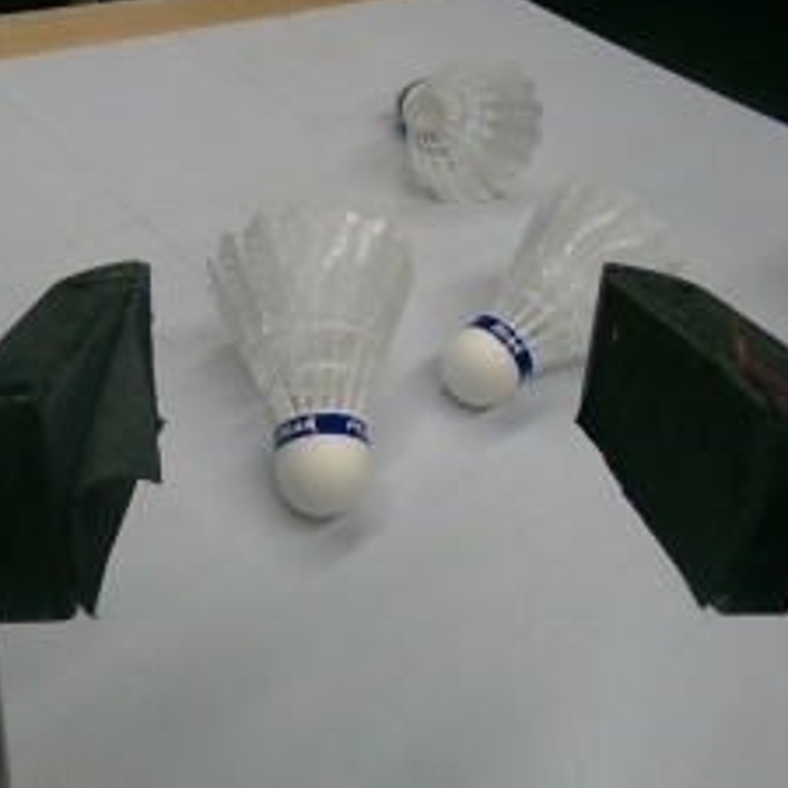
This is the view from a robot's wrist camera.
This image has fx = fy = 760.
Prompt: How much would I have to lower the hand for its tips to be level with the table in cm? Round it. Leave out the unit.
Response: 10

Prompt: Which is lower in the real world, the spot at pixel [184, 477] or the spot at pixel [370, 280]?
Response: spot at pixel [184, 477]

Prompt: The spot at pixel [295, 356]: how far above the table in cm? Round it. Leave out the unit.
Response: 3

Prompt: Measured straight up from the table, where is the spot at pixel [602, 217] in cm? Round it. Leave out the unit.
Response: 5

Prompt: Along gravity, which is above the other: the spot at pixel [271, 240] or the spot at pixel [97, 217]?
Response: spot at pixel [271, 240]

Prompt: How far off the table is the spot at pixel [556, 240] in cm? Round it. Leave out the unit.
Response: 4

